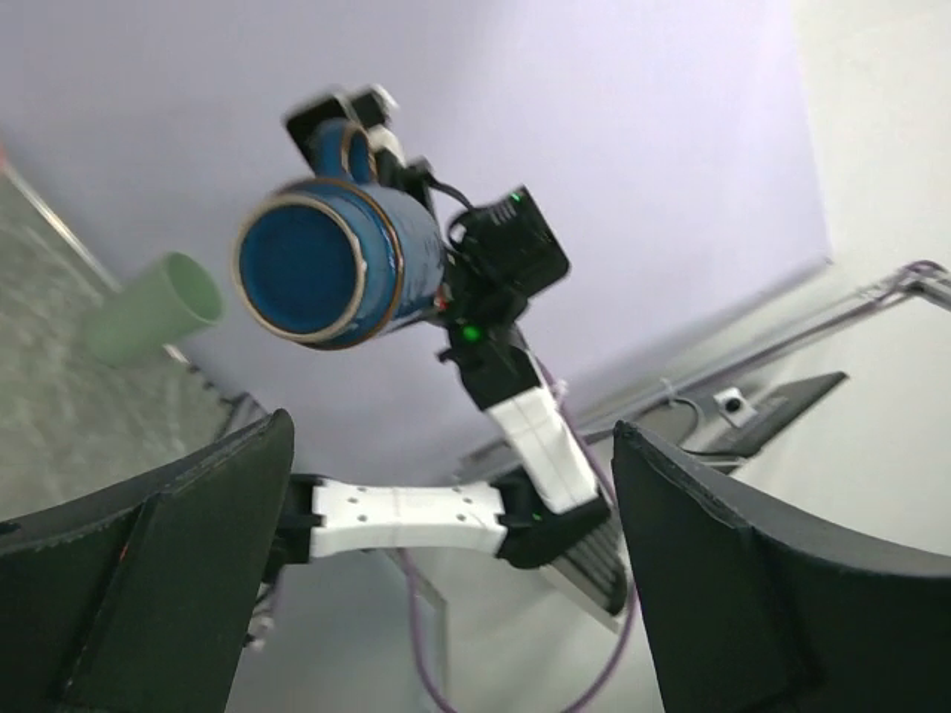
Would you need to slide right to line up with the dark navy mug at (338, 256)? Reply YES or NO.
NO
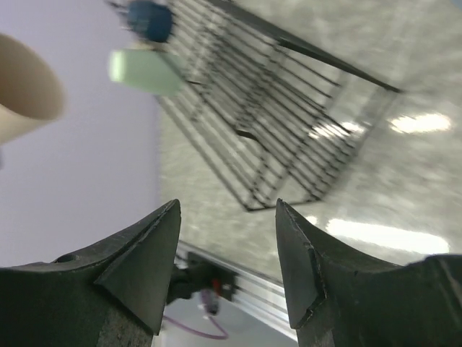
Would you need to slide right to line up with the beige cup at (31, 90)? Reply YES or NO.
NO
